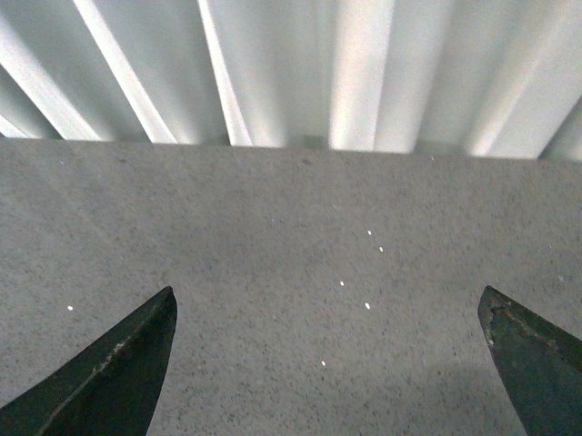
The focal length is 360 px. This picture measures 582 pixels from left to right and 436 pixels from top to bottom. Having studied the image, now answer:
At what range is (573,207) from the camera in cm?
44.3

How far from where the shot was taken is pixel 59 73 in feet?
1.606

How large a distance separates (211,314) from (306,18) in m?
0.341

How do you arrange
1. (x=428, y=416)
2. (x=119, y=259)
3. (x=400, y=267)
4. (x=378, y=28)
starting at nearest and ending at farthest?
(x=428, y=416) < (x=378, y=28) < (x=400, y=267) < (x=119, y=259)

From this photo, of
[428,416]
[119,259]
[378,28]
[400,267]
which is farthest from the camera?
[119,259]

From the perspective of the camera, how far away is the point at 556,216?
437mm

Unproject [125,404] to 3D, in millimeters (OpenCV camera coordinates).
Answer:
(-34, 37, 74)

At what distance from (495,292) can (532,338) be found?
0.061 feet

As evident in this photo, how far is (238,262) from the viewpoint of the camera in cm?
43.8

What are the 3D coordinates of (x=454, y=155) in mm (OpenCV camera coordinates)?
(231, -95, 510)

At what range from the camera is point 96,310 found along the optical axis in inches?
16.33

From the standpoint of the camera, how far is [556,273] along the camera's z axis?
1.291ft

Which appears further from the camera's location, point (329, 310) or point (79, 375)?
point (329, 310)

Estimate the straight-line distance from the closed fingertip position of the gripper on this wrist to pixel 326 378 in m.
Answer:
0.282

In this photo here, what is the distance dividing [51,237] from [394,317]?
0.453m

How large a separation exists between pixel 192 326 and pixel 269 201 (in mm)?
189

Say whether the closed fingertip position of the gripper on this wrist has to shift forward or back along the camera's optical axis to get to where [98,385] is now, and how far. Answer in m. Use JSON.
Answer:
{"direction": "back", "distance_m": 0.036}

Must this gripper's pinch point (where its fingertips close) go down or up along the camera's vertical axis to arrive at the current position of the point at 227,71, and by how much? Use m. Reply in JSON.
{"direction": "up", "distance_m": 0.201}

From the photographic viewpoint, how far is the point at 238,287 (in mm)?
417

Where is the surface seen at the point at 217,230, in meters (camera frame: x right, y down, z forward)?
(-0.094, 0.009, 0.470)

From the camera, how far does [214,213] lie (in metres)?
0.486

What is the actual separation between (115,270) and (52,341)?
9.9 cm

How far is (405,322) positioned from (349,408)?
10.3 centimetres

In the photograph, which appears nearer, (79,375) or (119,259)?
(79,375)

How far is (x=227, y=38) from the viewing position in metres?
0.393

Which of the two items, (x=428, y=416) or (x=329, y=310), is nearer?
(x=428, y=416)

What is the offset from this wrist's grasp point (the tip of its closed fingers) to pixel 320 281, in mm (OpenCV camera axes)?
(25, 44, 312)
